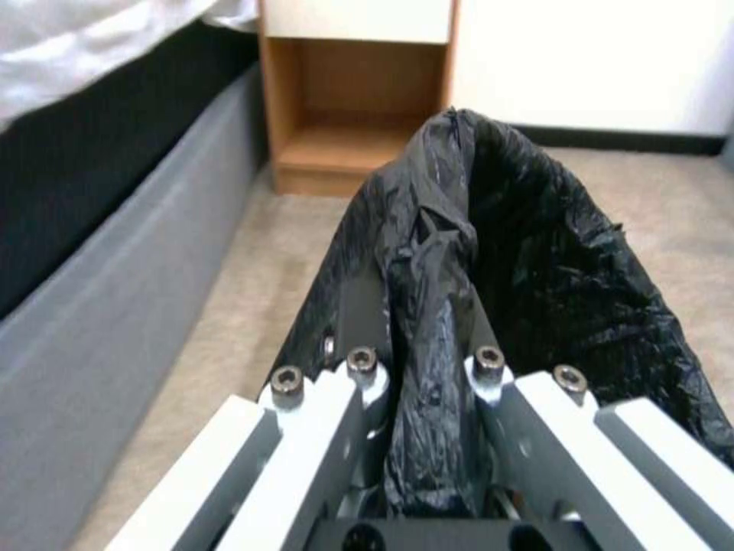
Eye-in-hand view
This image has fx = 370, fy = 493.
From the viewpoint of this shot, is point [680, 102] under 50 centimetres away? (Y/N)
N.
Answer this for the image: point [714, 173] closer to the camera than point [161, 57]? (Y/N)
N.
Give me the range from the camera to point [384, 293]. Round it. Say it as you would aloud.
Twelve centimetres.
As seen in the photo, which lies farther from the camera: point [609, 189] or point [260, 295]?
Point [609, 189].
